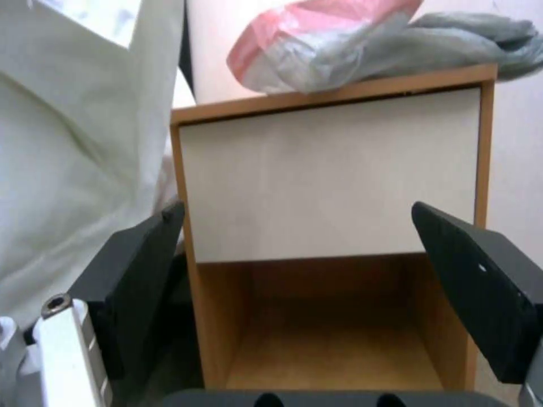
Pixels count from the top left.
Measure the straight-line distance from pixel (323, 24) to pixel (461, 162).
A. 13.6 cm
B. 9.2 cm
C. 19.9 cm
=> C
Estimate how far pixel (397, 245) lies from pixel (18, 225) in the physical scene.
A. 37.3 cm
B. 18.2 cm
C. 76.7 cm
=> A
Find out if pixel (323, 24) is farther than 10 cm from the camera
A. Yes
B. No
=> A
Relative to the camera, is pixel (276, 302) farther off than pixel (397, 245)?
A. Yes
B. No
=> A
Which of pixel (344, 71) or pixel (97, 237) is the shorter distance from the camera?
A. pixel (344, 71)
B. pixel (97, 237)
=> B
